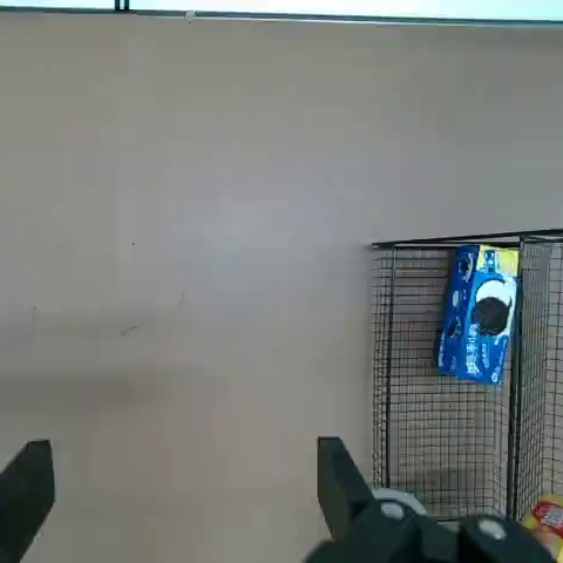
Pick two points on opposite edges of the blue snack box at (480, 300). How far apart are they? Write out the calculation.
Real size ≈ 17.0 cm
Edges: (467, 379), (489, 247)
Size in pixels = √((489 − 467)² + (379 − 247)²) = 134 px
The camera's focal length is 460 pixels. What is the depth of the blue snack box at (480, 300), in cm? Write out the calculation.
Depth = focal length × real size / size in pixels = 460 × 17.0 / 134 = 58.4 cm
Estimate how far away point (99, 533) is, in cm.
61.4
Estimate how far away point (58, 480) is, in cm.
60.7
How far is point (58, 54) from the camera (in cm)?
58.6
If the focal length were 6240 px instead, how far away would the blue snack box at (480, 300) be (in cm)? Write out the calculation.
Depth = focal length × real size / size in pixels = 6240 × 17.0 / 134 = 791.6 cm
